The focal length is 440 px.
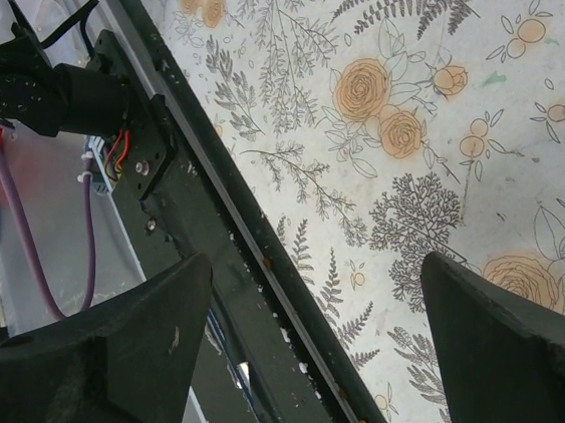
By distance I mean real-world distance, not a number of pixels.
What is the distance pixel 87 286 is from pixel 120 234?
0.073 metres

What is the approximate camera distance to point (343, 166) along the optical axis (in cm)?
27.4

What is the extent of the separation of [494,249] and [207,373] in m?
0.249

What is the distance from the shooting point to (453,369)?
11.3cm

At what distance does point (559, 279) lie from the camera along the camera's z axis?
189 millimetres

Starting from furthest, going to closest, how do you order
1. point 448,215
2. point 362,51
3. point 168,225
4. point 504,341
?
point 168,225, point 362,51, point 448,215, point 504,341

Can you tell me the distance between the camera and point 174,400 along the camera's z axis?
115 mm

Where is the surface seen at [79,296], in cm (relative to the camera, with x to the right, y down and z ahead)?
(-23.7, 9.9, 52.9)

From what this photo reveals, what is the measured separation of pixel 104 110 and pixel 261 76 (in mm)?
179

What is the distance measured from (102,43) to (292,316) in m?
0.374

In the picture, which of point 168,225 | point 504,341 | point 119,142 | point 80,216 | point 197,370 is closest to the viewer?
point 504,341

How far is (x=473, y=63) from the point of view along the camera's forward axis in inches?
8.58

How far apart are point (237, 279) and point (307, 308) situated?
69 mm

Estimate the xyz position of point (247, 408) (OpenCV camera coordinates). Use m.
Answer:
(-0.025, 0.146, 0.325)

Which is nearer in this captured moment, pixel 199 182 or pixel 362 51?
pixel 362 51

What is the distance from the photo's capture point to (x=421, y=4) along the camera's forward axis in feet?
0.781

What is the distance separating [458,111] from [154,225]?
29.2 cm

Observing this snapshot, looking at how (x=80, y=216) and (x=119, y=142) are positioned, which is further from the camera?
(x=80, y=216)

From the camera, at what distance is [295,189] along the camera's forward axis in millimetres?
302

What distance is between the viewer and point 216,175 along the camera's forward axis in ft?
1.212

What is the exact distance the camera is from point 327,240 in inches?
11.09

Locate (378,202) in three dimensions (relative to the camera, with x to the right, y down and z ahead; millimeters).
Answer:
(58, -5, 256)

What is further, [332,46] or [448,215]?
[332,46]
